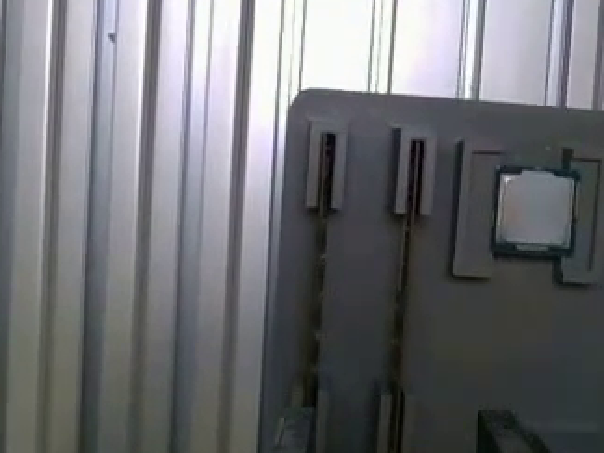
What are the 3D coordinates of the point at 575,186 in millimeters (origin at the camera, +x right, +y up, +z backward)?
(115, 17, -302)

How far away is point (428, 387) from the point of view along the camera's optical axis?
320 millimetres

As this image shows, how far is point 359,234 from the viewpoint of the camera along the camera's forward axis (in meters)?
0.313

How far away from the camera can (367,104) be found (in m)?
0.309

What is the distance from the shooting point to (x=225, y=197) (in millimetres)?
321

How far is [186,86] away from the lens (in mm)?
317

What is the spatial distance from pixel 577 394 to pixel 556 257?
6.4 cm

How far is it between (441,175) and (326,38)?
3.04 inches

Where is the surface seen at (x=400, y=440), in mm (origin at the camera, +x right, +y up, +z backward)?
(41, -89, -307)

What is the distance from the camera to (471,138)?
0.307 meters

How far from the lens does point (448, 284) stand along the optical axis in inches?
12.40

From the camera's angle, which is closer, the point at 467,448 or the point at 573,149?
the point at 573,149

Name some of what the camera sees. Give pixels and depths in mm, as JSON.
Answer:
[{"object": "thin dark ram stick", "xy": [400, 283], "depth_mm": 312}, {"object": "grey slotted tray", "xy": [538, 372], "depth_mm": 319}]

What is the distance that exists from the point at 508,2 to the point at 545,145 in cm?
6.5

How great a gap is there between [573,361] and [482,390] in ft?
0.139

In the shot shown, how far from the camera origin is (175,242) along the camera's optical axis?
1.059 feet
